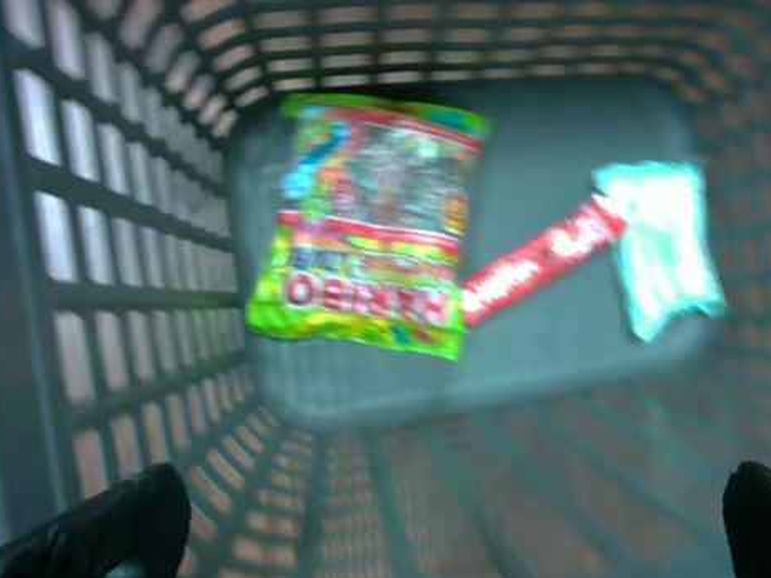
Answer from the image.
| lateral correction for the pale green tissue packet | Right |
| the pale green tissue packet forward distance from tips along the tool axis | 30.3 cm |
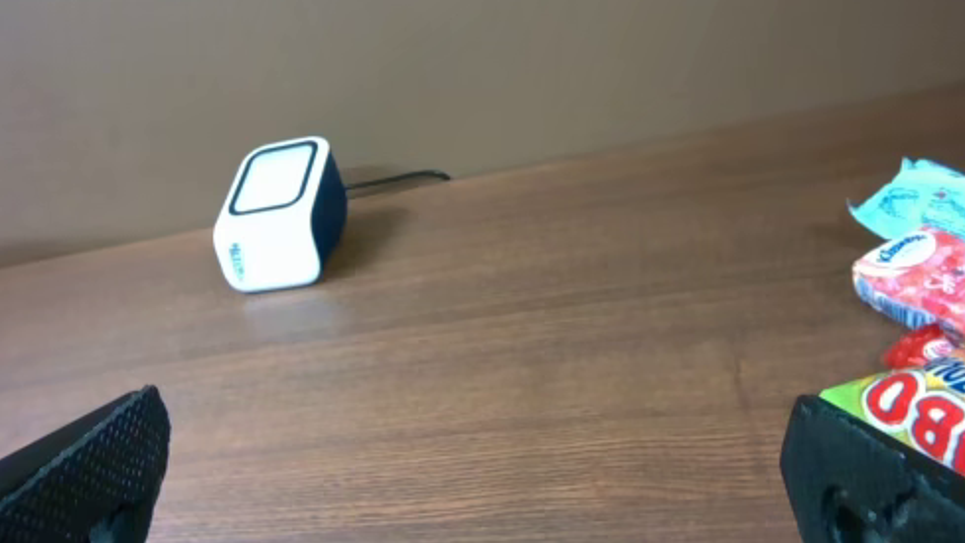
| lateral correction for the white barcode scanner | Left |
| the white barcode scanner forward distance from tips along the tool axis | 38.5 cm |
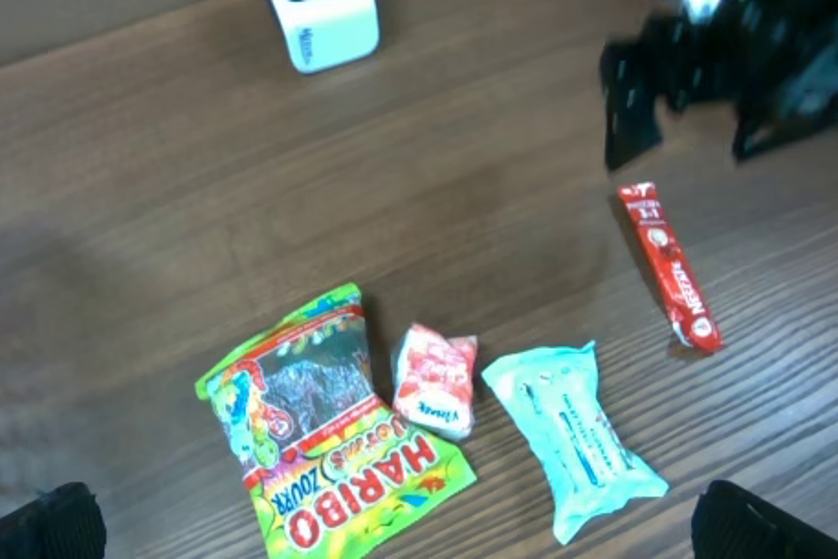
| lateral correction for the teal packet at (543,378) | Right |
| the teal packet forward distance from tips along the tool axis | 26.9 cm |
